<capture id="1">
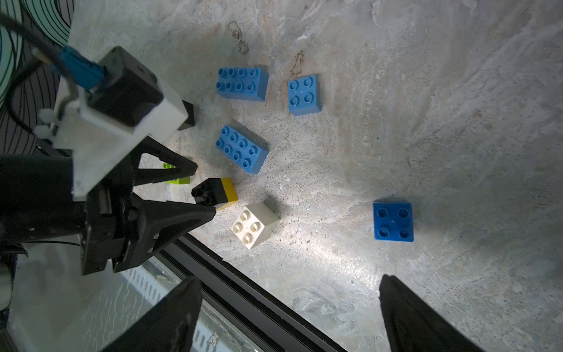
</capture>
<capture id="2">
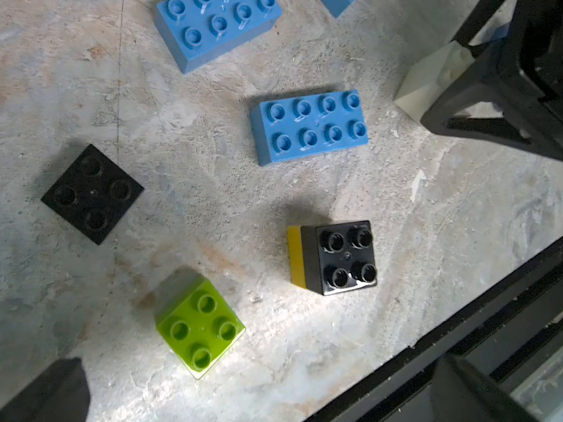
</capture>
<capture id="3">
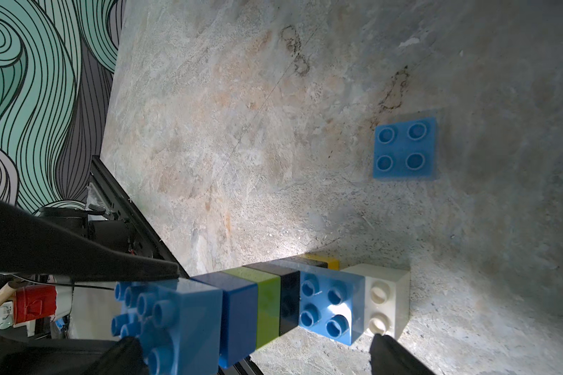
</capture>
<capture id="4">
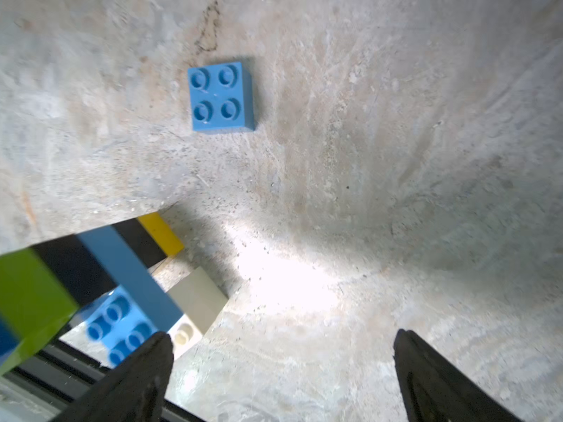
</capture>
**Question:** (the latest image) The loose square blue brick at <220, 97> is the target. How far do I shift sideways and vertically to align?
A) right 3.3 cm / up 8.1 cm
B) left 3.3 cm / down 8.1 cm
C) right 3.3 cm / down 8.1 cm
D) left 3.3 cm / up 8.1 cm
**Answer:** D) left 3.3 cm / up 8.1 cm

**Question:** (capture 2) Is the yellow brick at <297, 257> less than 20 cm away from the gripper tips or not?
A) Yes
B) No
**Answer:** A) Yes

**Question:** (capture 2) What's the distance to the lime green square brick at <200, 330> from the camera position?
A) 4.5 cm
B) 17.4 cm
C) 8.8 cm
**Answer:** B) 17.4 cm

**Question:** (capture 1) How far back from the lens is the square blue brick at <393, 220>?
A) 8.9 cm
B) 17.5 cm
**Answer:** B) 17.5 cm

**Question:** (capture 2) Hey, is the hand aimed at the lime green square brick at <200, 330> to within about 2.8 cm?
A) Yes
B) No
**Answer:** B) No

